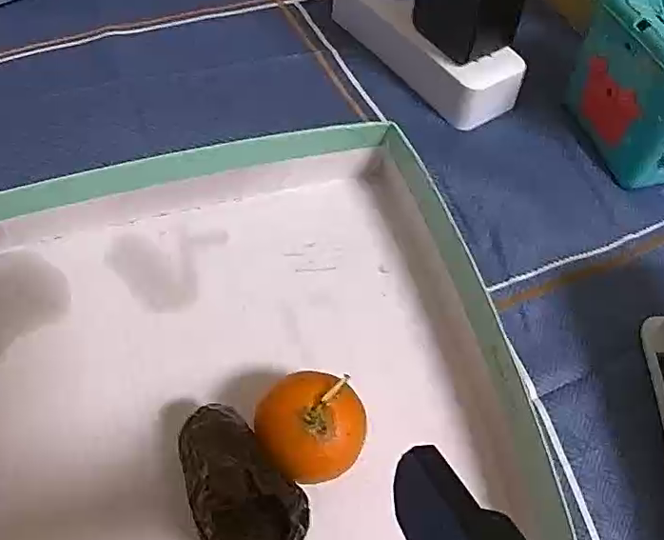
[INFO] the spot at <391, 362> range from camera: 0.22 metres
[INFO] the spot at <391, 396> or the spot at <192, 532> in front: the spot at <192, 532>
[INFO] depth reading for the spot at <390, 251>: 0.24 metres
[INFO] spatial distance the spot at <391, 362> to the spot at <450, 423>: 0.03 metres
